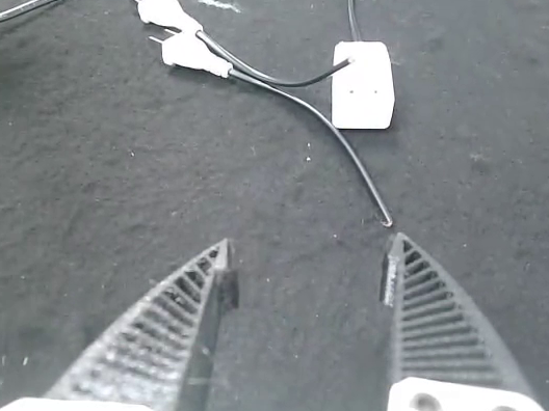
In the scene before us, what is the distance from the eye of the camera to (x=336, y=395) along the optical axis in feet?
0.598

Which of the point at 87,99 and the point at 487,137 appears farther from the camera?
the point at 87,99

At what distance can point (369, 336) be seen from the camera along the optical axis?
19.2 cm

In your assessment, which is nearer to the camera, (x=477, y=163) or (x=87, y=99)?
(x=477, y=163)

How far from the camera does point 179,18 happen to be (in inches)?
11.28

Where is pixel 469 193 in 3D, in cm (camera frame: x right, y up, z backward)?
(9.2, 0.6, -22.4)

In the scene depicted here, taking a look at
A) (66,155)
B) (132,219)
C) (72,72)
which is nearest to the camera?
(132,219)

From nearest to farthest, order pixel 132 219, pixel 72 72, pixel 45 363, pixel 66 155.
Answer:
1. pixel 45 363
2. pixel 132 219
3. pixel 66 155
4. pixel 72 72

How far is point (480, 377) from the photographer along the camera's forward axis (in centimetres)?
8.6

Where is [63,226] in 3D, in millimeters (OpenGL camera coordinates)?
(-98, -10, -223)

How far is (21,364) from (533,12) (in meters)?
0.331

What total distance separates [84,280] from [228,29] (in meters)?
0.170

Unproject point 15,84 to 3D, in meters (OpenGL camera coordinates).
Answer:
(-0.148, 0.069, -0.270)

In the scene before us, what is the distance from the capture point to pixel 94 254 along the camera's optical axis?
0.215 metres

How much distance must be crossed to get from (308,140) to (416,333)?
0.158 meters

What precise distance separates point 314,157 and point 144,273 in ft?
0.324

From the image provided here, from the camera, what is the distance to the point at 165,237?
21.8 cm

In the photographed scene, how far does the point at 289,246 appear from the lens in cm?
21.3

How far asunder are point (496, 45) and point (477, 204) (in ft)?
0.368

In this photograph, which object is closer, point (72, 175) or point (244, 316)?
point (244, 316)

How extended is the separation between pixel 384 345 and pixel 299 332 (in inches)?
1.34

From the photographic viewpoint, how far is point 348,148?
234 mm

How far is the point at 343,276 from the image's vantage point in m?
0.205
